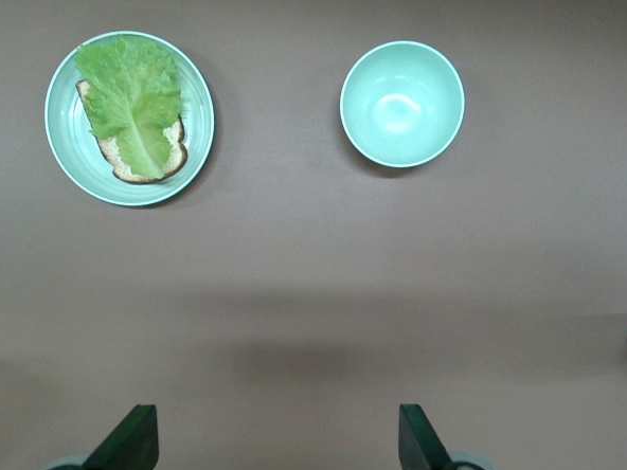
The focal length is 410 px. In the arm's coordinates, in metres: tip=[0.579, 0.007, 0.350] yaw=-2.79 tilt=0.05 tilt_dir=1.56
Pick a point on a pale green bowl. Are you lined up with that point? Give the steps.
Pale green bowl: at (401, 101)
Spot straight below the gripper: (301, 271)
Error right in the picture ≈ 0.122 m
Error up in the picture ≈ 0.203 m
Picture right, in the arm's axes = (cos(yaw), sin(yaw)) = (cos(-2.79), sin(-2.79)) = (-0.939, -0.344)
Picture up, in the arm's axes = (-sin(yaw), cos(yaw)) = (0.344, -0.939)
Move = error right * picture right + error up * picture up = 0.122 * (-0.939, -0.344) + 0.203 * (0.344, -0.939) = (-0.045, -0.233) m
Goal = tip + move = (0.579, 0.007) + (-0.045, -0.233) = (0.534, -0.226) m
Length of the move = sqrt((-0.045)^2 + (-0.233)^2) = 0.237 m
Lined up (within 0.02 m)? 0.237 >= 0.02, so no
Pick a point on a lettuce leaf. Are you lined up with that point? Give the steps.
Lettuce leaf: at (133, 101)
Spot straight below the gripper: (301, 271)
Error right in the picture ≈ -0.186 m
Error up in the picture ≈ 0.205 m
Picture right, in the arm's axes = (cos(yaw), sin(yaw)) = (cos(-2.79), sin(-2.79)) = (-0.939, -0.344)
Picture up, in the arm's axes = (-sin(yaw), cos(yaw)) = (0.344, -0.939)
Move = error right * picture right + error up * picture up = -0.186 * (-0.939, -0.344) + 0.205 * (0.344, -0.939) = (0.245, -0.129) m
Goal = tip + move = (0.579, 0.007) + (0.245, -0.129) = (0.824, -0.122) m
Length of the move = sqrt(0.245^2 + (-0.129)^2) = 0.277 m
Lined up (within 0.02 m)? 0.277 >= 0.02, so no
